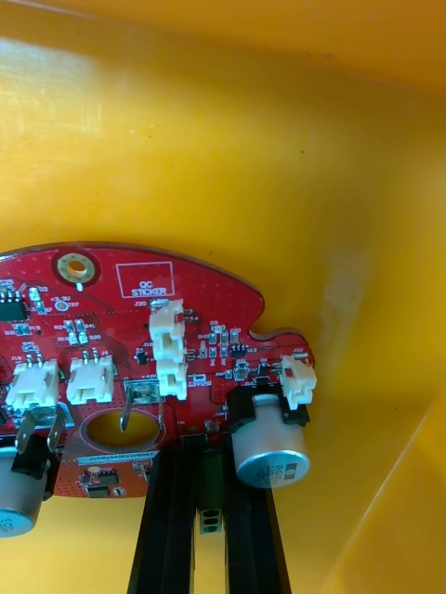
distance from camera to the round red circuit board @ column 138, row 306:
7.3 centimetres
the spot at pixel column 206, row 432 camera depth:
9.5 centimetres
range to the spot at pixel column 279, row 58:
6.0 centimetres
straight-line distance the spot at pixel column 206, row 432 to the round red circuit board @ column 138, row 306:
4.3 centimetres
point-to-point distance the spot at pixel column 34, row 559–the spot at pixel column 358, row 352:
13.8 centimetres
